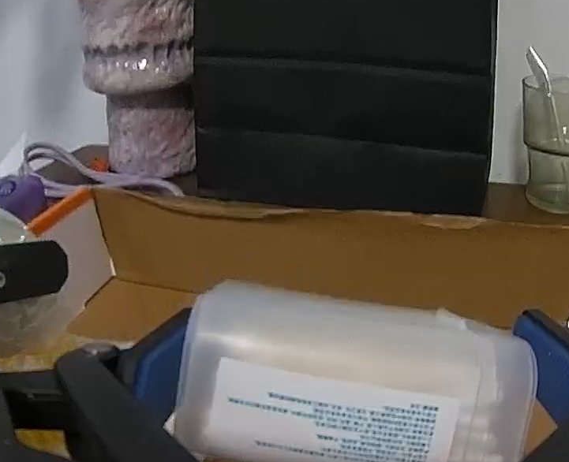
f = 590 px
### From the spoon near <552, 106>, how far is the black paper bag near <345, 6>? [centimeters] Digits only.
18.5

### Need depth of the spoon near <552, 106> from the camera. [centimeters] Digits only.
42.8

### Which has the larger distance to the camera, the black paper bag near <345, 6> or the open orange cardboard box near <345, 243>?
black paper bag

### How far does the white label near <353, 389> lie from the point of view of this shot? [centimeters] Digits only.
9.9

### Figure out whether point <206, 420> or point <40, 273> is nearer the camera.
point <206, 420>

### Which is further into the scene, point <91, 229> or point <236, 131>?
point <236, 131>

